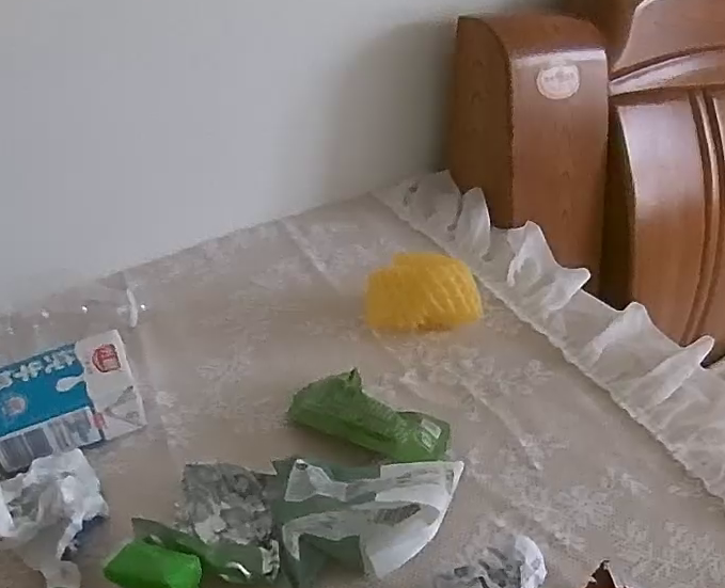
Please tell me the depth of the spot at (4, 102) as seen from the camera.
A. 0.638 meters
B. 0.438 meters
Answer:
B
Please tell me the depth of the spot at (160, 505) as seen from the camera.
A. 2.159 meters
B. 1.185 meters
C. 0.651 meters
D. 0.357 meters
Answer:
D
Please tell me the depth of the spot at (445, 6) as seen from the camera.
A. 1.262 meters
B. 0.865 meters
C. 1.841 meters
D. 0.593 meters
Answer:
D
Please tell me the depth of the spot at (105, 248) as seen from the camera.
A. 0.539 meters
B. 2.361 meters
C. 1.128 meters
Answer:
A
Please tell me the depth of the spot at (79, 207) as seen from the camera.
A. 1.061 meters
B. 0.245 meters
C. 0.510 meters
Answer:
C
